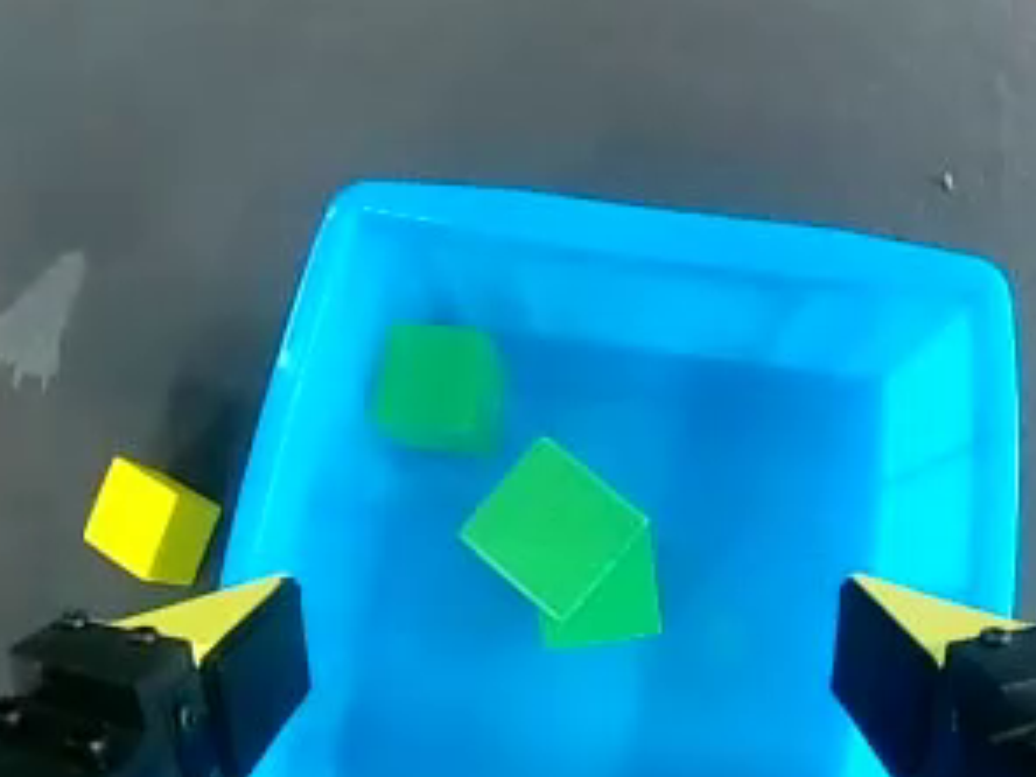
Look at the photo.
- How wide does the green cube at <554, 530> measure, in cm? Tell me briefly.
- Edge to edge, the green cube at <554, 530> spans 2.8cm.
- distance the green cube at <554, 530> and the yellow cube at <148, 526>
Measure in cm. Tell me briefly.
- The green cube at <554, 530> and the yellow cube at <148, 526> are 13.4cm apart.
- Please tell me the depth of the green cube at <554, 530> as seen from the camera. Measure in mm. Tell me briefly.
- The green cube at <554, 530> is at a depth of 149mm.
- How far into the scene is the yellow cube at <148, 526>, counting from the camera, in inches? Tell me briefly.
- The distance between the lens and the yellow cube at <148, 526> is 7.4in.
